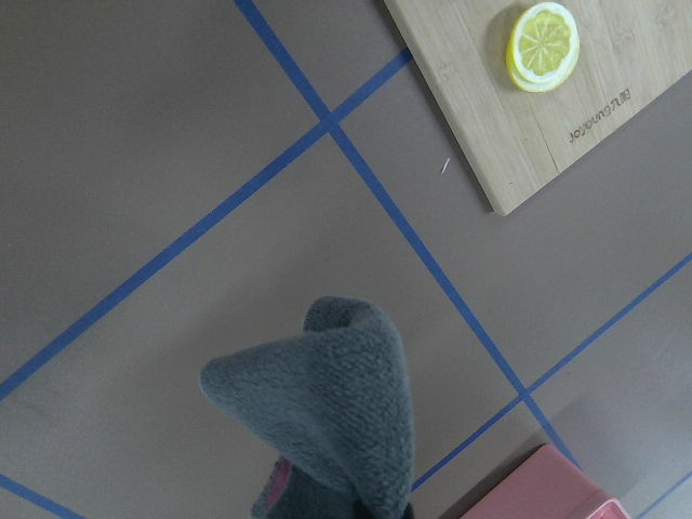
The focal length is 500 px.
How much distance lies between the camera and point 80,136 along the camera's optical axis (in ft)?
1.11

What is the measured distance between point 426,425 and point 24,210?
42.8 centimetres

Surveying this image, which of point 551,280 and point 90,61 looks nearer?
point 90,61

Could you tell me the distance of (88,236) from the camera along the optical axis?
0.36 metres

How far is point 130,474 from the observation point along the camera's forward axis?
45.2 cm

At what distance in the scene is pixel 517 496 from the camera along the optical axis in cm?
59.8

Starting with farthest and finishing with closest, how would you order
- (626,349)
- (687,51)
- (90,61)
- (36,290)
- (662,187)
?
(626,349) > (662,187) > (687,51) > (36,290) > (90,61)

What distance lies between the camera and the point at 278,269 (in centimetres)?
42.2

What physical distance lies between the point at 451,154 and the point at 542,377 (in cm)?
30.2

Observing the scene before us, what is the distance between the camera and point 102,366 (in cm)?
40.4

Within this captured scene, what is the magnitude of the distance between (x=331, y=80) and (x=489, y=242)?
0.22m

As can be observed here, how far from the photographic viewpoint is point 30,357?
0.38 metres

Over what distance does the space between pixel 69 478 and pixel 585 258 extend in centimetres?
53.6

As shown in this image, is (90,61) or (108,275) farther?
(108,275)

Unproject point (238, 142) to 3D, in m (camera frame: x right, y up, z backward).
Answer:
(-0.080, 0.089, -0.372)

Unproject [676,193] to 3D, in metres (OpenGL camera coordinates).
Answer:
(0.353, 0.074, -0.536)

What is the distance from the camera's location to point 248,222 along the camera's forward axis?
1.306 ft

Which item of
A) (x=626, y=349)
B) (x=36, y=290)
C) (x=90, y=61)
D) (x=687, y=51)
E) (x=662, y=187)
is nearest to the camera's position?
(x=90, y=61)

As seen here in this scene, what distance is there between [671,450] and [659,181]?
44.4cm

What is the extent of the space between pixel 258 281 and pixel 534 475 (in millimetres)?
426

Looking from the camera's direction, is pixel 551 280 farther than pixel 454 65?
Yes

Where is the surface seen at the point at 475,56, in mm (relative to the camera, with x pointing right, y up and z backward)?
(100, 160, -390)

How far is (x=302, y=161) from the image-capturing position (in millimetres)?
393
